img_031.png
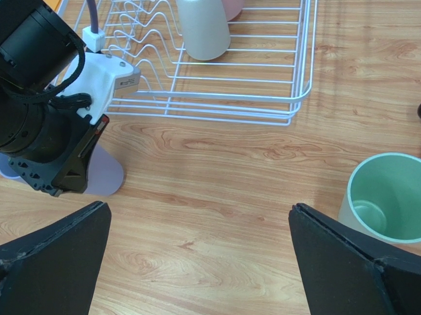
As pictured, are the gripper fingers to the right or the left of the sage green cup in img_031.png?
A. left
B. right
A

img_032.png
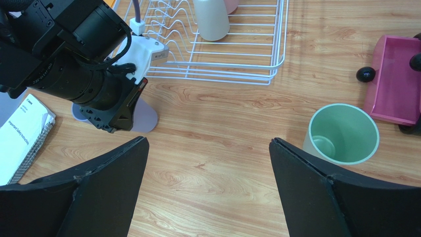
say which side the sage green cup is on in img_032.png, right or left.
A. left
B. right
B

